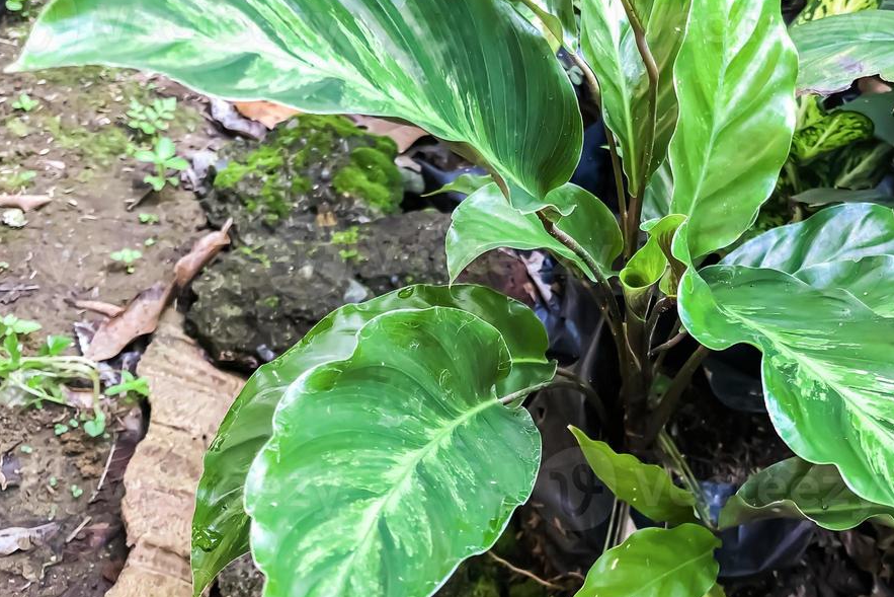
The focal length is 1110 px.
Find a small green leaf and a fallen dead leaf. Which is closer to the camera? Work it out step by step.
Small green leaf: at (636, 591), depth ~ 54.5 cm
Fallen dead leaf: at (153, 300), depth ~ 80.8 cm
Comparison: 54.5 < 80.8
Closer: small green leaf
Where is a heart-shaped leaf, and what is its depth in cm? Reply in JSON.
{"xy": [321, 32], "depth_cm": 47.0}
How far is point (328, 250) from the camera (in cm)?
78.8
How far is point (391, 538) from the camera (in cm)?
41.6
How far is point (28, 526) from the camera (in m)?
0.68
